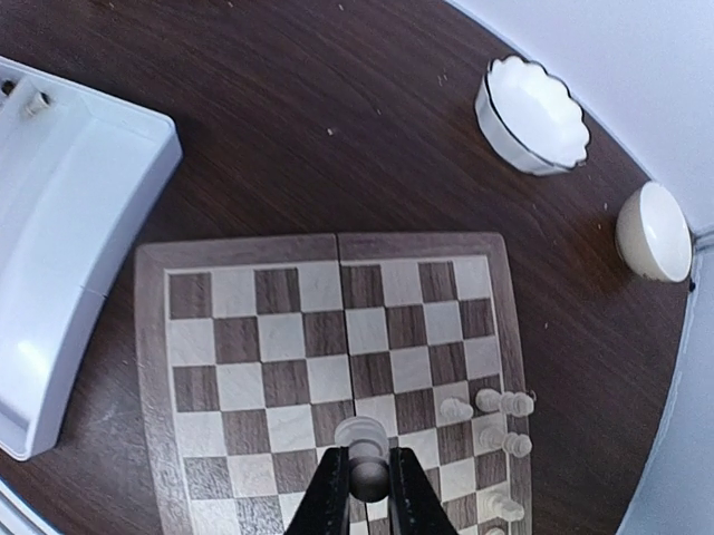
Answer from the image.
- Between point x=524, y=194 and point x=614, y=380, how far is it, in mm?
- approximately 227mm
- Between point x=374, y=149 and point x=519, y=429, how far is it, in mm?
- approximately 267mm
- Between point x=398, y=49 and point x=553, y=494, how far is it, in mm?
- approximately 484mm
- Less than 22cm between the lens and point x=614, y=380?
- no
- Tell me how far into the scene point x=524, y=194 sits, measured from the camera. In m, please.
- approximately 0.356m
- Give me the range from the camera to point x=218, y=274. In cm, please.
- approximately 24.0cm
